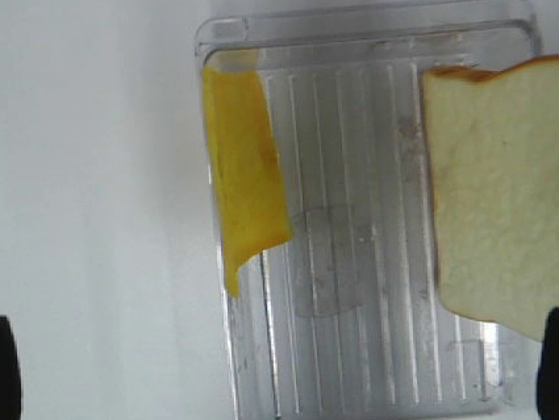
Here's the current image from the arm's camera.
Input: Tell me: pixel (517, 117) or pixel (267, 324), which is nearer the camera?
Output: Pixel (517, 117) sits closer.
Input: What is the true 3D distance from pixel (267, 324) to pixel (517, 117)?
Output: Straight line: 0.147 m.
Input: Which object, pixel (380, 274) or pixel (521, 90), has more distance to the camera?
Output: Pixel (380, 274).
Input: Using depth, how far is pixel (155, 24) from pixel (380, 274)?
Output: Around 0.155 m.
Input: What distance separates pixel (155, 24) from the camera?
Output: Around 0.292 m.
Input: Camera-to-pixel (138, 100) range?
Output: That's 0.296 m.
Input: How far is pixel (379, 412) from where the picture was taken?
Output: 0.316 m or so.
